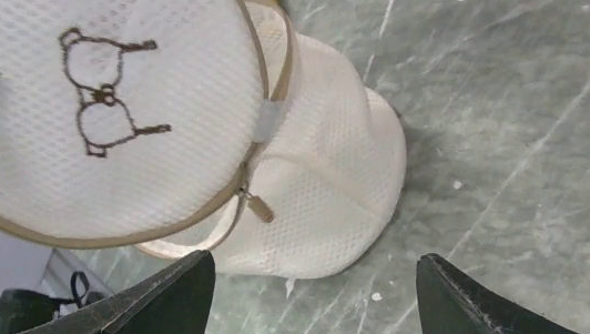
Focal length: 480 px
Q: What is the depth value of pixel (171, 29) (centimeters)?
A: Somewhere near 21.1 cm.
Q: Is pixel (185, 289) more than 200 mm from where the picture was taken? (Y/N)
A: N.
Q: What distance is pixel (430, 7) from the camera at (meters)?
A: 0.377 m or so.
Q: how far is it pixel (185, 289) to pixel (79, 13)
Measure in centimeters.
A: Best guess: 13.5 cm.
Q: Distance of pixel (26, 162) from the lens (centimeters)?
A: I'd estimate 22.2 cm.
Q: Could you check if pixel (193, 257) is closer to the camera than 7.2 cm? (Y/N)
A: N.
